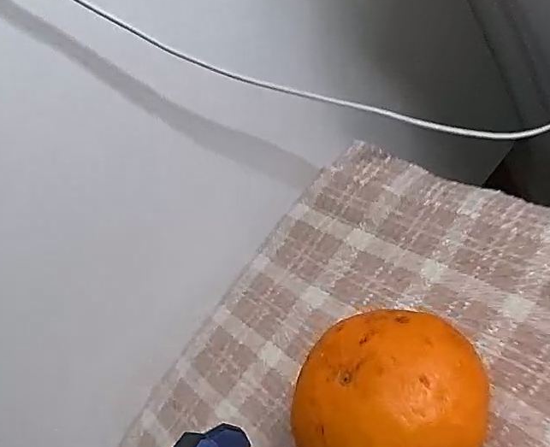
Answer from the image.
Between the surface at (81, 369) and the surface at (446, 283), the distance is 8.2 inches.
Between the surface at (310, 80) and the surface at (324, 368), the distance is 7.8 inches.
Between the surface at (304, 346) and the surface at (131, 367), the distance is 4.6 inches.
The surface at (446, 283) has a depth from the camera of 8.9 inches.
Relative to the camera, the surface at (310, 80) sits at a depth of 12.4 inches.
